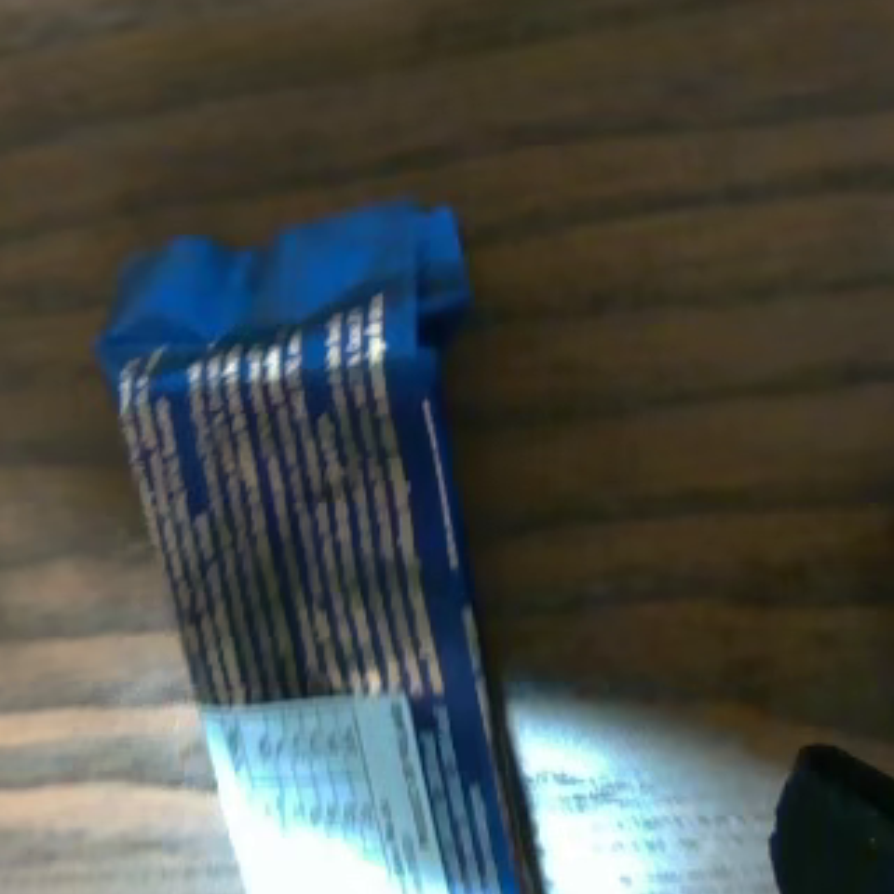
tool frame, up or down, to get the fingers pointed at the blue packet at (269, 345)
up
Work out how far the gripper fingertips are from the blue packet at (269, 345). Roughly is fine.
5 centimetres
